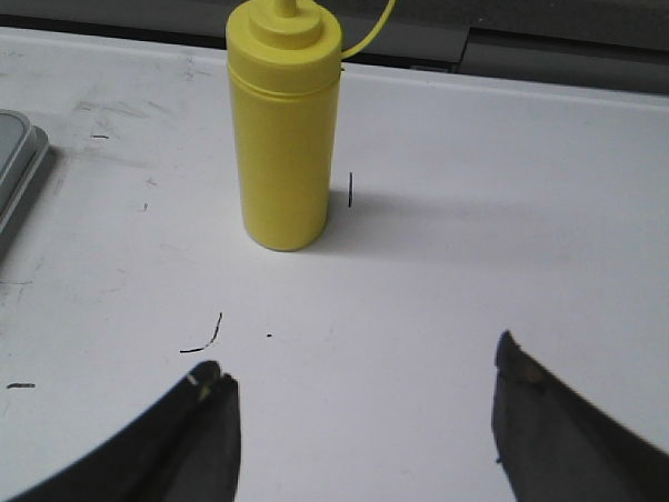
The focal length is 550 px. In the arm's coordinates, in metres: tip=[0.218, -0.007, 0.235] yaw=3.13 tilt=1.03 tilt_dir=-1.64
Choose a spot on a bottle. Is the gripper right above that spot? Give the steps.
Bottle: at (285, 38)
Spot straight below the gripper: below the image
Offset right in the image ≈ -0.030 m
Offset up in the image ≈ 0.201 m
Image right, in the arm's axes = (cos(yaw), sin(yaw)) = (cos(3.13), sin(3.13)) = (-1.000, 0.012)
Image up, in the arm's axes = (-sin(yaw), cos(yaw)) = (-0.012, -1.000)
Move = offset right × image right + offset up × image up = -0.030 × (-1.000, 0.012) + 0.201 × (-0.012, -1.000) = (0.028, -0.201) m
Target = tip + move = (0.218, -0.007) + (0.028, -0.201) = (0.246, -0.208) m
Distance to move = √(0.028² + (-0.201)²) = 0.203 m
Lined up (within 0.02 m)? 0.203 ≥ 0.02, so no
